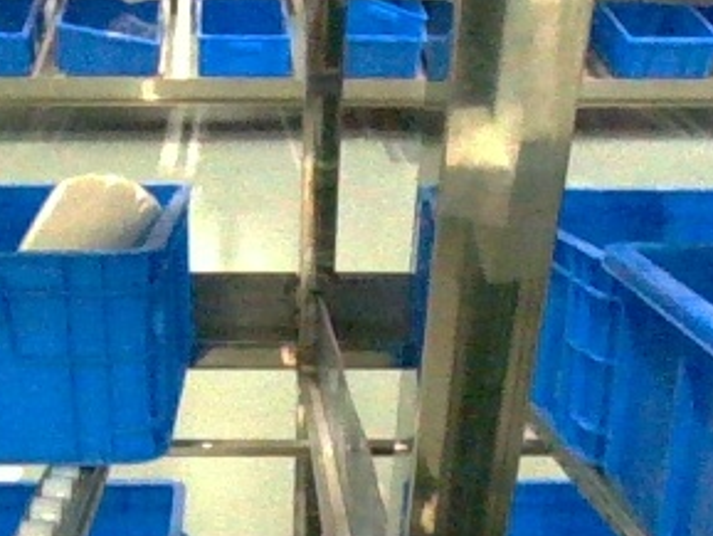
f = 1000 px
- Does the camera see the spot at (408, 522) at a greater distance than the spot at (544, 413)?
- no
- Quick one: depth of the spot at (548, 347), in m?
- 0.838 m
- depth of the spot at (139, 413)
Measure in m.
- 0.731 m
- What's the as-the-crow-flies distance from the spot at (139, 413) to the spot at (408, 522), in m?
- 0.406 m
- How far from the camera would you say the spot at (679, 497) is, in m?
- 0.594 m
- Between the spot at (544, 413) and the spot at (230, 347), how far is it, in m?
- 0.422 m
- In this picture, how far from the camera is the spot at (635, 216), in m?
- 1.163 m
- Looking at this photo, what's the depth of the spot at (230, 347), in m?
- 1.133 m
